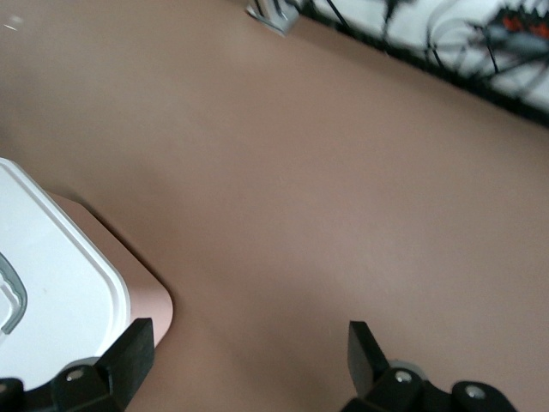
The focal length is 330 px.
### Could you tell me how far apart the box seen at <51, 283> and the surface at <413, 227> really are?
41.9cm.

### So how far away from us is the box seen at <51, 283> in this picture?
34.6cm.

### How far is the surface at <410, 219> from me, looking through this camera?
42.1cm.

